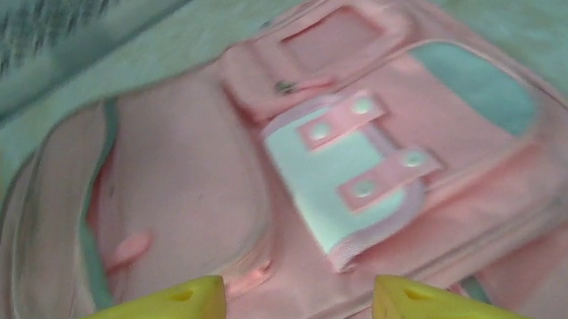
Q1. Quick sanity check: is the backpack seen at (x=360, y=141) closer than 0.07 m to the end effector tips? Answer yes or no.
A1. no

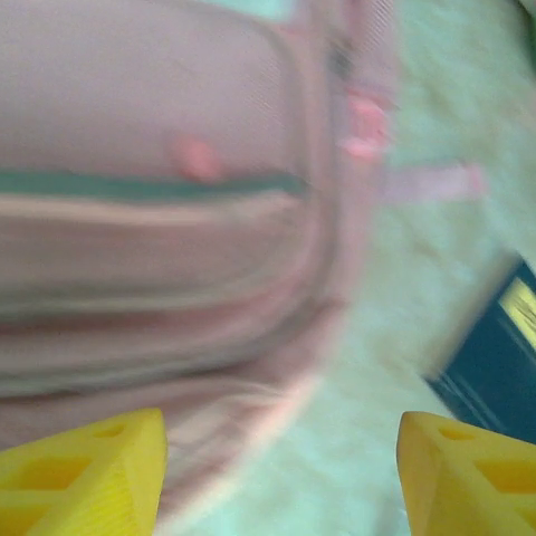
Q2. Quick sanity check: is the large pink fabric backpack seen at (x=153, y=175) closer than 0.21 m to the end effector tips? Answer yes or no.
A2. yes

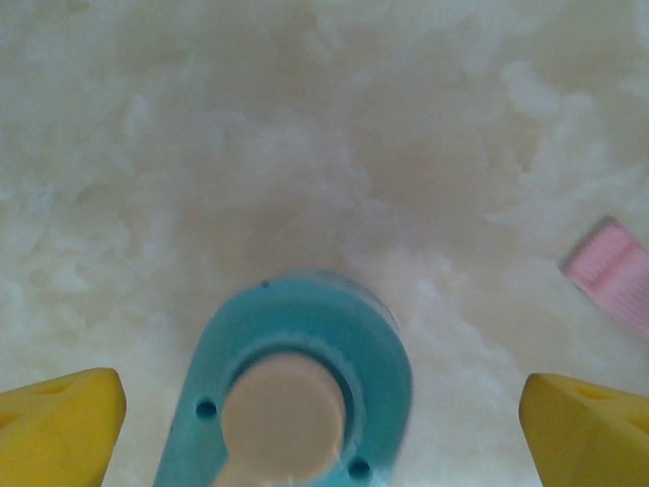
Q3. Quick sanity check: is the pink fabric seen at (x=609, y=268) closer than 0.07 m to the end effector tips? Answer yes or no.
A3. no

